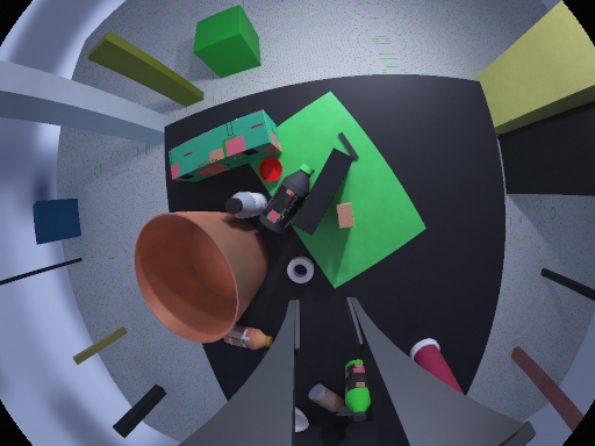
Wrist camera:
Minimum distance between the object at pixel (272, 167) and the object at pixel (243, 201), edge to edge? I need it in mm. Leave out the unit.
33
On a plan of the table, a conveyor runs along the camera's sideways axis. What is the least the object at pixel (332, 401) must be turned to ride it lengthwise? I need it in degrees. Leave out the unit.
44
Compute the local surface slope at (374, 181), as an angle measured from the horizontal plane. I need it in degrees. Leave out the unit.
0
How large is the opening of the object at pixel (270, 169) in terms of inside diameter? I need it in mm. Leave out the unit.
50
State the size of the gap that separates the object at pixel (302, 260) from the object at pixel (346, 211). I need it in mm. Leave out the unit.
106
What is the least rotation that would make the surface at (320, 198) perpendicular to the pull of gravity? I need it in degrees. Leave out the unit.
0
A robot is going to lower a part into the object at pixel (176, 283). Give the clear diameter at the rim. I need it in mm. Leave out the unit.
250
